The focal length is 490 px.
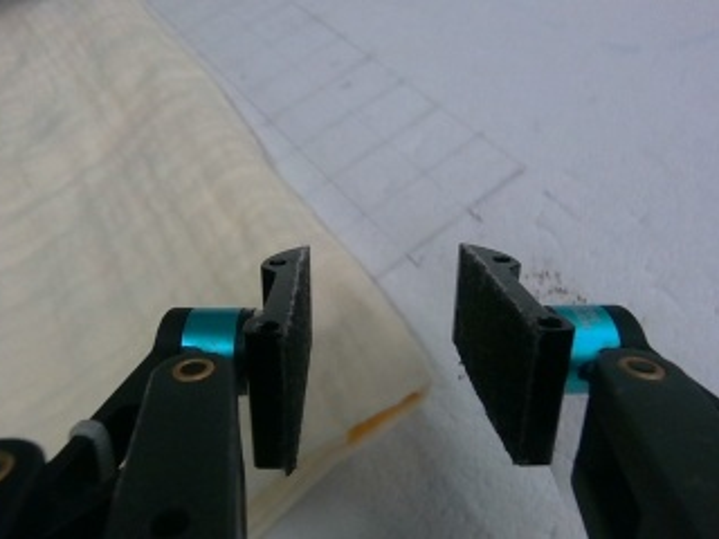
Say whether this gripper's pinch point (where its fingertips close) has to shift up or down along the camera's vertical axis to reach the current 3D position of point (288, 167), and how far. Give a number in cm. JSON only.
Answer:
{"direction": "up", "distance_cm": 4.2}

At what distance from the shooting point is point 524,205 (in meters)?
0.148

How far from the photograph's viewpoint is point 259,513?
0.371 feet

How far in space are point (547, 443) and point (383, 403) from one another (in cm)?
5.4

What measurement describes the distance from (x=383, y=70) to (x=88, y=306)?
5.25 inches

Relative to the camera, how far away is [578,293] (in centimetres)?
13.2

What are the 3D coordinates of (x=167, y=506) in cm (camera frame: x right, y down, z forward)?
(-1.8, 2.3, 4.6)

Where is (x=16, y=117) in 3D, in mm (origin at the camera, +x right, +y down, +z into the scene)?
(-148, -66, 202)

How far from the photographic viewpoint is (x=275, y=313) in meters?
0.075

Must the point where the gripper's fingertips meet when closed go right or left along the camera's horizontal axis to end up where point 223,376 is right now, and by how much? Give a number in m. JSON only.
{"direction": "left", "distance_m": 0.021}

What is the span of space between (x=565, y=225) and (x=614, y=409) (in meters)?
0.090

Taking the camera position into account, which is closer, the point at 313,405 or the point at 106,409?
the point at 106,409

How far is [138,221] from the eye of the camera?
163 millimetres

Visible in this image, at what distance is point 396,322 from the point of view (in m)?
0.133

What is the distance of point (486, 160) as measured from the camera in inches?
6.21

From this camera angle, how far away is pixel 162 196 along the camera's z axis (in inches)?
6.60

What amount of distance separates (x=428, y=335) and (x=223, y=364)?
73 millimetres

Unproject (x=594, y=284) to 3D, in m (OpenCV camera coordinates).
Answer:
(0.062, 0.004, 0.133)

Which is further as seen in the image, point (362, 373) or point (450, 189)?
point (450, 189)

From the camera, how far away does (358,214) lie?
153 mm

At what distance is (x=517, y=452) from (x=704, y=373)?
0.071 meters

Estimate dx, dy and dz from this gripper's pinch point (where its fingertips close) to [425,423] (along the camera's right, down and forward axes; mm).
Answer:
(13, 31, 7)

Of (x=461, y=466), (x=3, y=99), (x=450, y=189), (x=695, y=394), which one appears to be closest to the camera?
(x=695, y=394)

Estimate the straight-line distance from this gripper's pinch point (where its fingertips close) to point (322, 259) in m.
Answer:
0.035

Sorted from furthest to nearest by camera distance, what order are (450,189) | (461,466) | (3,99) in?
(3,99), (450,189), (461,466)

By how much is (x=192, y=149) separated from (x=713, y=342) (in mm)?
169

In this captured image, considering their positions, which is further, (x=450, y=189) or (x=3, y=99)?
(x=3, y=99)
